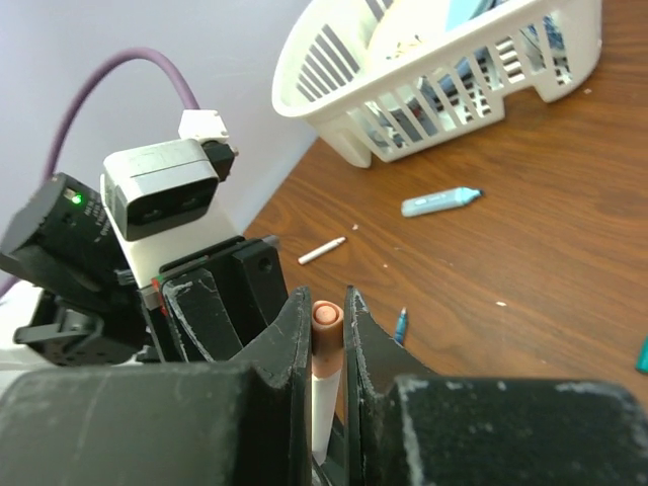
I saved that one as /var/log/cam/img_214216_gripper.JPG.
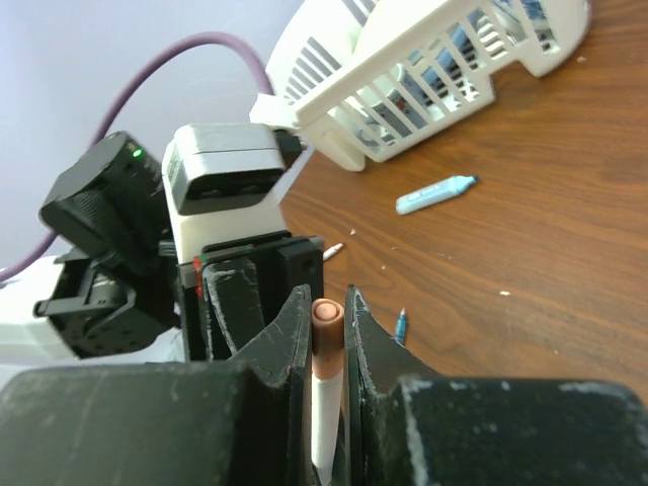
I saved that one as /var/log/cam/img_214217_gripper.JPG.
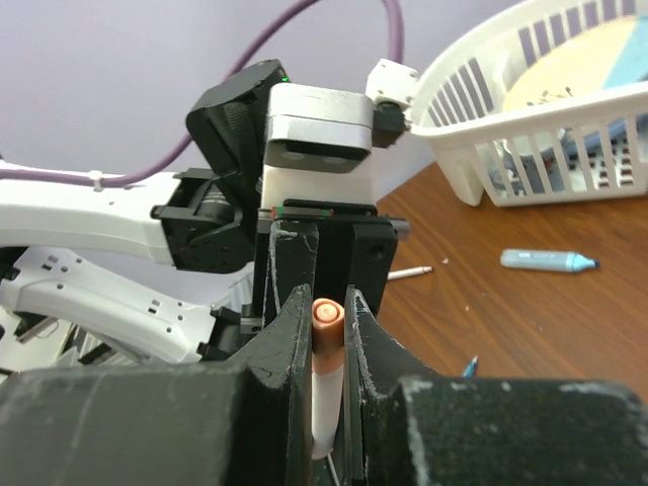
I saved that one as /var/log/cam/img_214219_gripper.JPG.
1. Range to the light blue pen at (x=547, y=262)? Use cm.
approx. 44.6 centimetres
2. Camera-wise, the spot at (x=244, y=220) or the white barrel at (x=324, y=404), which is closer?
the white barrel at (x=324, y=404)
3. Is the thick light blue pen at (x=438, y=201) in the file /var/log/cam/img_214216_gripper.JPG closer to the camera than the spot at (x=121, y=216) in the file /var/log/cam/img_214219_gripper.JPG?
no
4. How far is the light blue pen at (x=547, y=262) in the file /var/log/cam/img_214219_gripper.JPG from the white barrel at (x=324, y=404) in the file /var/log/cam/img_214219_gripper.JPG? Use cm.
approx. 38.1 centimetres
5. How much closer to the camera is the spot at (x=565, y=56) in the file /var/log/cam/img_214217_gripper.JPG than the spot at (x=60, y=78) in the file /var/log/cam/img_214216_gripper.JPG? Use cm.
10.2 centimetres
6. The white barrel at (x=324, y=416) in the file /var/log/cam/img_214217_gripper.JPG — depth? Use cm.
approx. 16.4 centimetres
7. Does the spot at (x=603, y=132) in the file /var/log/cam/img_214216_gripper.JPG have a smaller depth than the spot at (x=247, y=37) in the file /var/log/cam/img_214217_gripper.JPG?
yes
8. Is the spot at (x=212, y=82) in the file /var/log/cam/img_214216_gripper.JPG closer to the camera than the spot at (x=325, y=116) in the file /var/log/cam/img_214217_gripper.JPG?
no
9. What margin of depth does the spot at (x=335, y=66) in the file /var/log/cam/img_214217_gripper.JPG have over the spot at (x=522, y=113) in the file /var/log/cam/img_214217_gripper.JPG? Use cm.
approx. 22.9 centimetres
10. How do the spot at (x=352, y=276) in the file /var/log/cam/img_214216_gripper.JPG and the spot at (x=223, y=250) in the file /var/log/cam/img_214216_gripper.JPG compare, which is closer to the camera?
the spot at (x=223, y=250) in the file /var/log/cam/img_214216_gripper.JPG
